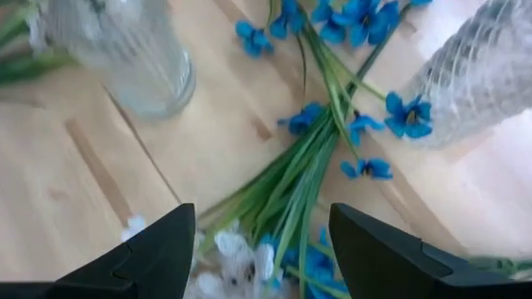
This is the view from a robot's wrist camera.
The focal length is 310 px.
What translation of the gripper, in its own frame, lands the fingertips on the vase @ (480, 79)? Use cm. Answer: Right: 10.2 centimetres, then up: 4.5 centimetres, then forward: 5.0 centimetres
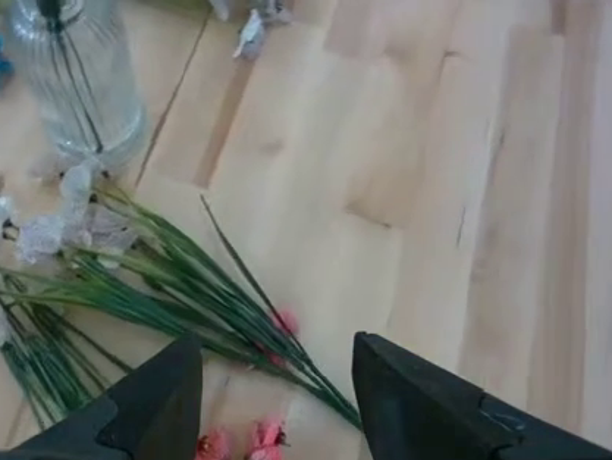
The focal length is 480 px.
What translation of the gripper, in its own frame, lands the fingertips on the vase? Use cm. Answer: Left: 9.2 centimetres, then up: 7.5 centimetres, then forward: 15.7 centimetres
